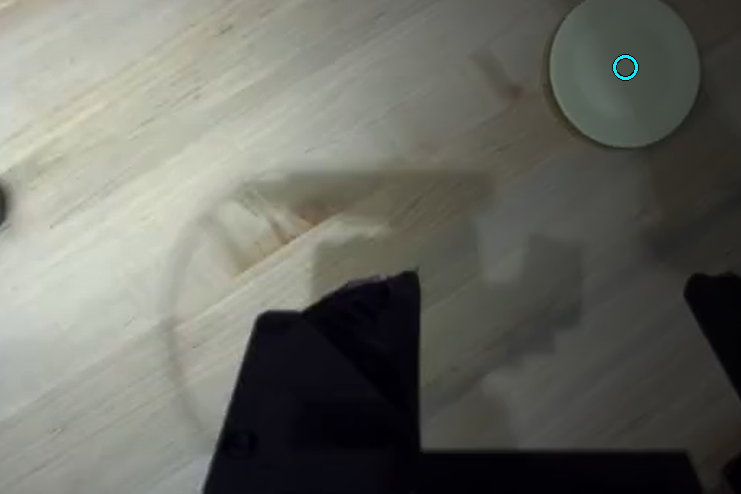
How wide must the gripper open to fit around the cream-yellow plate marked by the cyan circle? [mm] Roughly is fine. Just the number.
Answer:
116
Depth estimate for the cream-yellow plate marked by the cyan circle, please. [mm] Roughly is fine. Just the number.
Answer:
434
